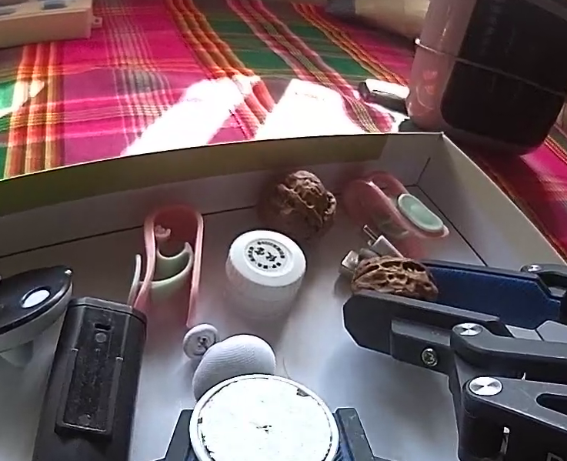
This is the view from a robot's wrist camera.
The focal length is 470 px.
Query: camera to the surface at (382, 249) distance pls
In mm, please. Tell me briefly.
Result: The camera sees the surface at (382, 249) at a depth of 182 millimetres.
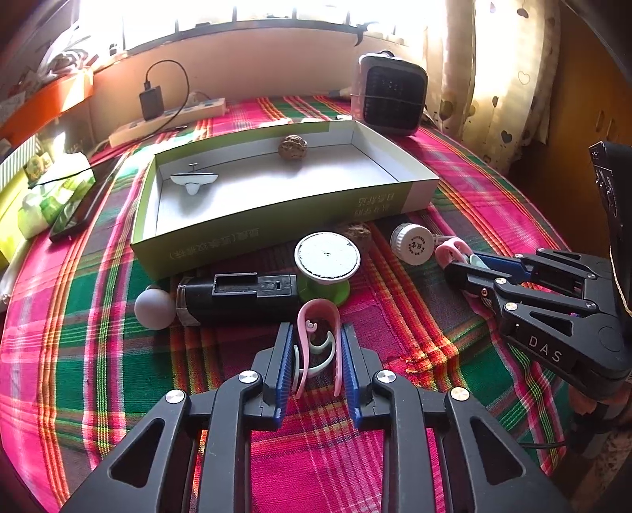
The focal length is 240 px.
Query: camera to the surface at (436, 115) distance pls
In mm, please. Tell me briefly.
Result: The camera sees the surface at (436, 115) at a depth of 432 millimetres.
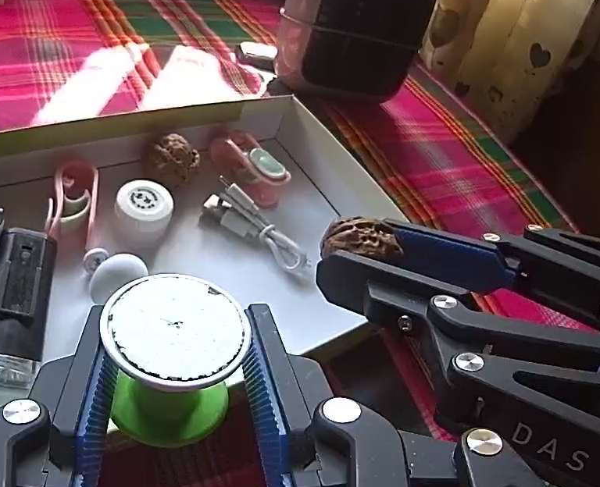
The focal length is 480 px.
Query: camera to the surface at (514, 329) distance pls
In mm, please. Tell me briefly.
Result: The camera sees the surface at (514, 329) at a depth of 119 millimetres.
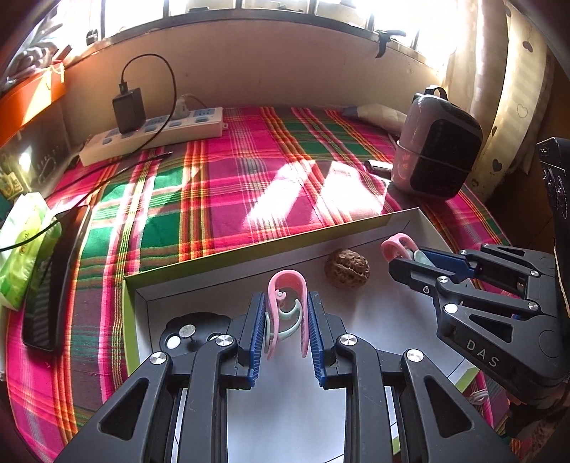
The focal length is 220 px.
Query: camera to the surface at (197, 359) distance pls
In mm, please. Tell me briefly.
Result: The camera sees the surface at (197, 359) at a depth of 63 millimetres.
